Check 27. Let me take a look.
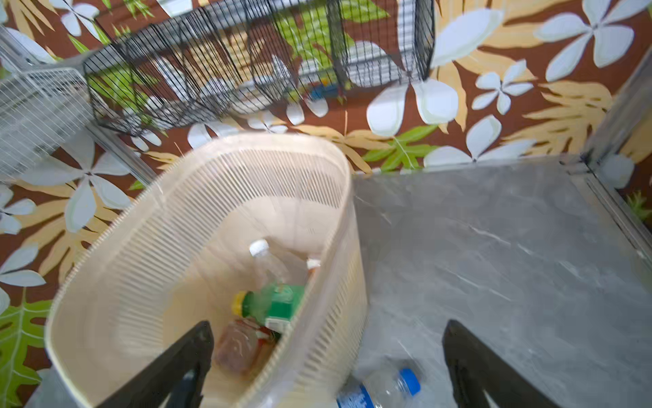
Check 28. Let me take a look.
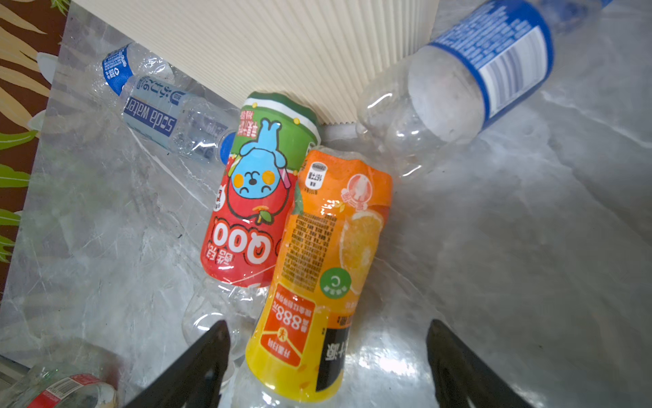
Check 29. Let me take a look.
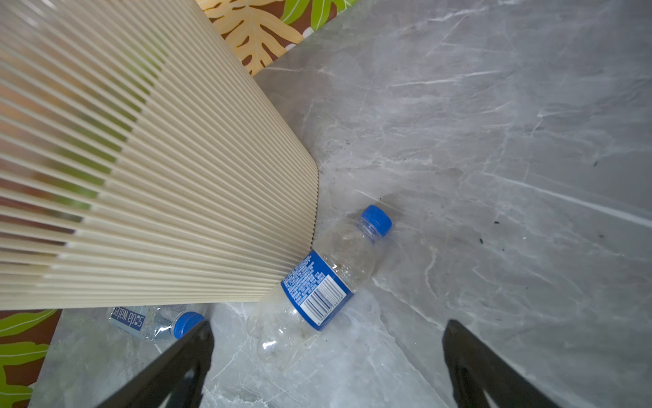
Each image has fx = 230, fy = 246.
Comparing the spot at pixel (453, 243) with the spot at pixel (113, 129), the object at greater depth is the spot at pixel (453, 243).
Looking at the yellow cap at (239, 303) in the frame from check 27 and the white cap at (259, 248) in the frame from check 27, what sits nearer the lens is the yellow cap.
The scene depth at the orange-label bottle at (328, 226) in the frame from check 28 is 12.1cm.
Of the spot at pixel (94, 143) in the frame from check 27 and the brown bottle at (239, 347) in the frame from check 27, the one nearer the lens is the brown bottle at (239, 347) in the frame from check 27.
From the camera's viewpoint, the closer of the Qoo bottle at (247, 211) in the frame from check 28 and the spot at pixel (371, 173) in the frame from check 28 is the spot at pixel (371, 173) in the frame from check 28.
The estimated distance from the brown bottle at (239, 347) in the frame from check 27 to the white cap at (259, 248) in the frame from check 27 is 14.2cm.
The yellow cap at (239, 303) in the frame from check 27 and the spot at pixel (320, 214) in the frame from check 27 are 17.6cm apart.
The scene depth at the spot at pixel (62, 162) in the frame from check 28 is 38.5cm.
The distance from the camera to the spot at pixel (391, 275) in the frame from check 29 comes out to 22.3cm.
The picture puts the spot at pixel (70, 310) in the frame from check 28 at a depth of 30.7cm.
